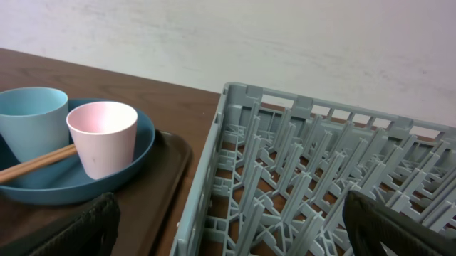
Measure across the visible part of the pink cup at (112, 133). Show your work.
True size ≈ 6.9 cm
Opposite edges: (76, 147), (136, 125)
Size in the image = √((136 - 76)² + (147 - 125)²) = 64 px
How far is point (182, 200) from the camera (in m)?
0.294
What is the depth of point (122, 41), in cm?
59.2
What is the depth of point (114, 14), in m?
0.563
